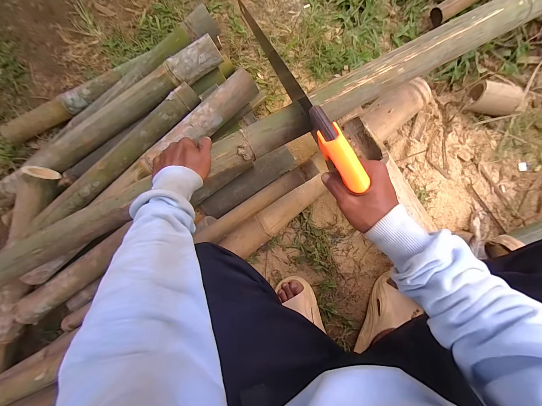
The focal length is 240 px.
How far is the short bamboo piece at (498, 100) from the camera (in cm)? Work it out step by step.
Endpoints: (468, 93), (520, 103)
Real size: about 12.7 cm
Size in pixels = sqrt((520 - 468)^2 + (103 - 93)^2) = 53 px
Depth = focal length * real size / size in pixels = 240 * 12.7 / 53 = 57.5 cm
